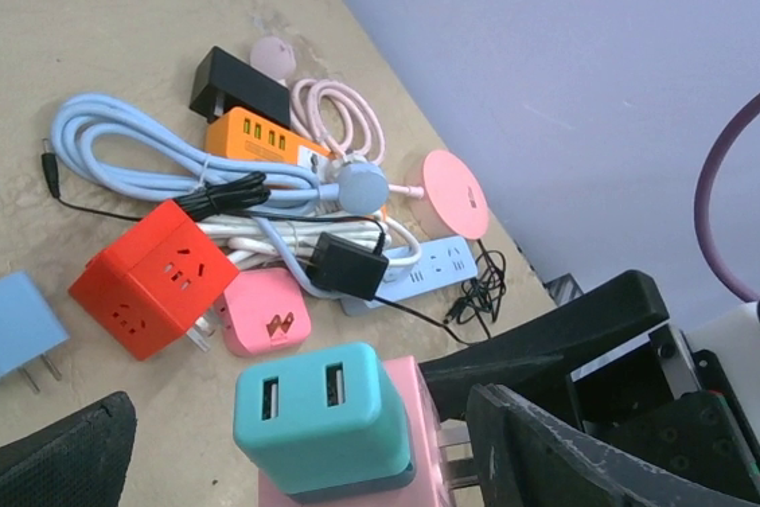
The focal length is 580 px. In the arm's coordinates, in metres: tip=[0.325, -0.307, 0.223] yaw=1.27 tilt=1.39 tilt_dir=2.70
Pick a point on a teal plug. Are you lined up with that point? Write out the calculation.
Teal plug: pixel (322, 433)
Going straight down, the gripper lands at: (303, 398)
Offset right in the image ≈ 0.003 m
Offset up in the image ≈ -0.010 m
Image right, in the arm's axes = (cos(yaw), sin(yaw)) = (cos(1.27), sin(1.27)) = (0.296, 0.955)
Image up, in the arm's axes = (-sin(yaw), cos(yaw)) = (-0.955, 0.296)
Move = offset right × image right + offset up × image up = 0.003 × (0.296, 0.955) + (-0.010) × (-0.955, 0.296) = (0.010, 0.000) m
Target = tip + move = (0.325, -0.307) + (0.010, 0.000) = (0.335, -0.307) m
Distance to move = √(0.010² + 0.000²) = 0.010 m
Lined up (within 0.02 m)? 0.010 < 0.02, so yes
